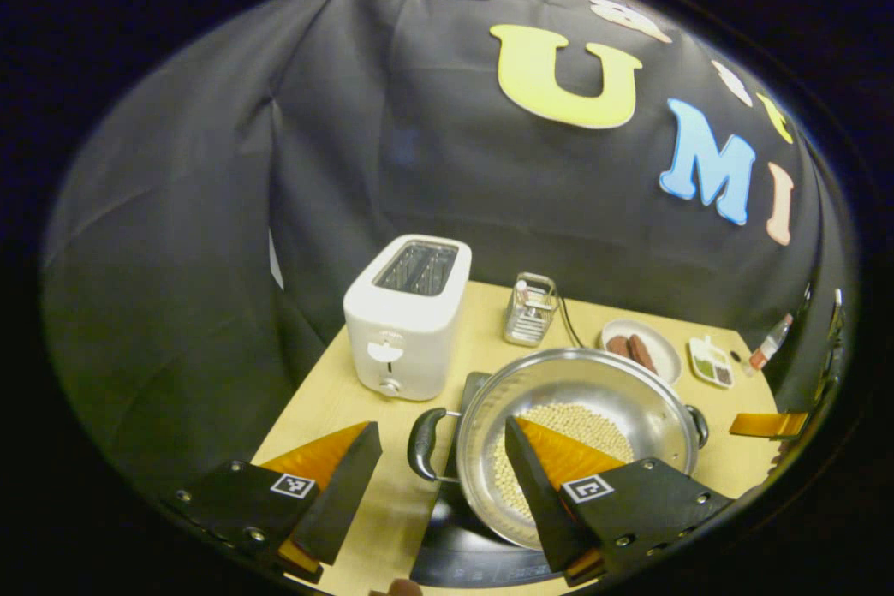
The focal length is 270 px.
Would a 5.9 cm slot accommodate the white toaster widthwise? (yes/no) no
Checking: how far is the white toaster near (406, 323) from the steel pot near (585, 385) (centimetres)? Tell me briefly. Best guess: 24.0 cm.
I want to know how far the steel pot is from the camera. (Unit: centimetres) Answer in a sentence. The camera is 29.7 cm from the steel pot.
